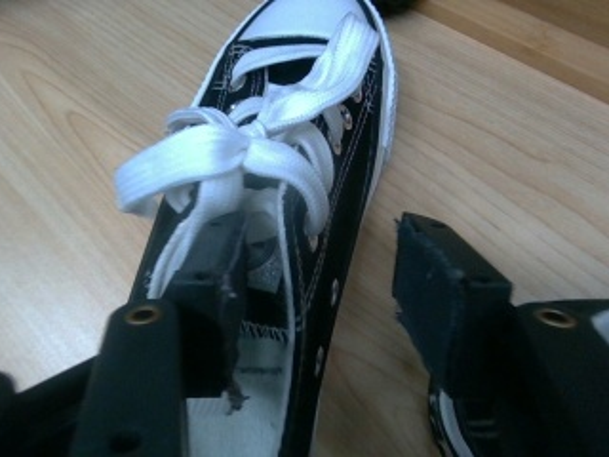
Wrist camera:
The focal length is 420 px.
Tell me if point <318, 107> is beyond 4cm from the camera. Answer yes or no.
yes
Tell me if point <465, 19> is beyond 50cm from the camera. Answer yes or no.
no
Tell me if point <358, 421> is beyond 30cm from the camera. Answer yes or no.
no
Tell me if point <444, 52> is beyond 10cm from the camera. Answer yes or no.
yes
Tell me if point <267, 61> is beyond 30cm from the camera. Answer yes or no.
no
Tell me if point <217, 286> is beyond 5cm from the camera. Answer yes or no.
yes
